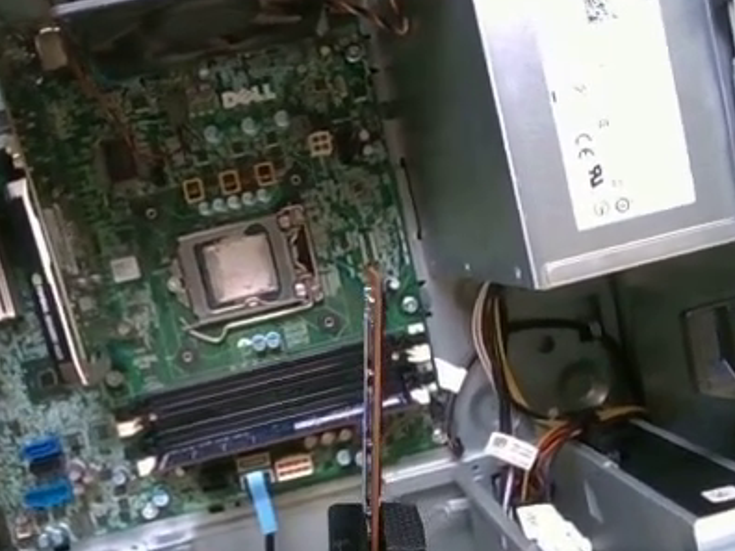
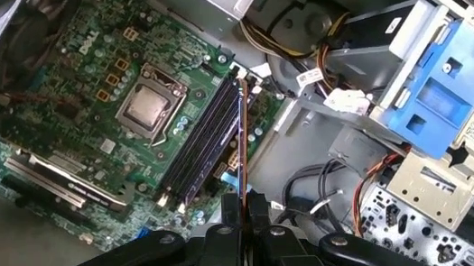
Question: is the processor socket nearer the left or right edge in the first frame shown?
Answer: left

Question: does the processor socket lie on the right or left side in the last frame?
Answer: left

